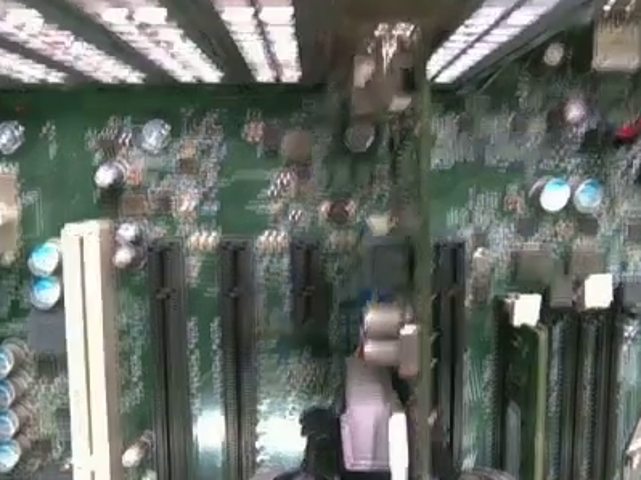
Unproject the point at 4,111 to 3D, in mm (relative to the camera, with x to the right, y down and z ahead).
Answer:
(-90, -37, 182)

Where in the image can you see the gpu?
(394, 334)

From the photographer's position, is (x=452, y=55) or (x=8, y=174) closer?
(x=452, y=55)

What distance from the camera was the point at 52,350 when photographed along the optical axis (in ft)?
0.60

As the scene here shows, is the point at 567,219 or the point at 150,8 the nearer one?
the point at 150,8

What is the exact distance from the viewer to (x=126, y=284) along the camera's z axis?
7.27 inches

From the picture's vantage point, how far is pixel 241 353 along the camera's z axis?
0.19 metres

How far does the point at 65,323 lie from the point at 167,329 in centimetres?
2.9

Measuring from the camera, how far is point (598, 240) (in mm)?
186

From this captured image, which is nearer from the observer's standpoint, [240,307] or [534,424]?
[534,424]

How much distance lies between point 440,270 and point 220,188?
0.224 feet

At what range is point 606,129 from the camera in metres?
0.18

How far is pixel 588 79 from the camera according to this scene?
180mm

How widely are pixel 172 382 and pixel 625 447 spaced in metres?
0.14

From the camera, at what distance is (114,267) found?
7.16 inches

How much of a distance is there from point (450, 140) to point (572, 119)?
34mm

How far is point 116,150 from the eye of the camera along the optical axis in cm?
18.3

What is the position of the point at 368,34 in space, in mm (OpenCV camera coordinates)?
(9, -37, 115)
